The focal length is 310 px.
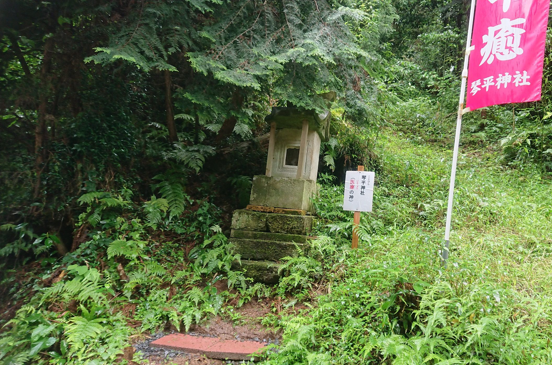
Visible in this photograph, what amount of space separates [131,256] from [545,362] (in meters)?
4.46

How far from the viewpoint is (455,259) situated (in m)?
3.37

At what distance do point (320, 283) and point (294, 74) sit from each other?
2.88 m

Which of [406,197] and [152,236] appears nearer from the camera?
[152,236]

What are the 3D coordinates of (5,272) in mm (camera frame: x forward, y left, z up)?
(4094, 3630, -1211)

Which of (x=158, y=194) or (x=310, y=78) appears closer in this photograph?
(x=310, y=78)

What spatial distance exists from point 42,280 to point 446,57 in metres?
13.8

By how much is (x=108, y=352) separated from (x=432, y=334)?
10.1 ft

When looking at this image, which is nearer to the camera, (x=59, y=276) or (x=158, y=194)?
(x=59, y=276)

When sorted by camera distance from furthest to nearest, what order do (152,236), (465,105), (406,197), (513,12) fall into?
(465,105) → (406,197) → (152,236) → (513,12)

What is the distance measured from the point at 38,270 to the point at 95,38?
3.84 meters

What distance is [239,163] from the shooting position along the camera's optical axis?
6488 millimetres

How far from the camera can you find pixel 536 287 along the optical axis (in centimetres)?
320

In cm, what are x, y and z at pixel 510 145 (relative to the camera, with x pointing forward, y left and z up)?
(743, -570, 90)

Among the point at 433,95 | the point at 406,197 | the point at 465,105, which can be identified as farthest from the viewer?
the point at 433,95

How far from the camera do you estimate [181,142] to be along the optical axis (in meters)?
6.38

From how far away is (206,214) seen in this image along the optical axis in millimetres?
5418

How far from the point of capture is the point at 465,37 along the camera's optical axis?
10.2 m

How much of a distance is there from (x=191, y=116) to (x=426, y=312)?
5400mm

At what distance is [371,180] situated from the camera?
426 cm

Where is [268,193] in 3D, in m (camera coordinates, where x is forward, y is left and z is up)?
(4.91, 0.12, -0.18)

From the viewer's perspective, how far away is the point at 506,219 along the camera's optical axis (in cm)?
488

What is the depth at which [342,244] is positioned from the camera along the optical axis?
456 cm
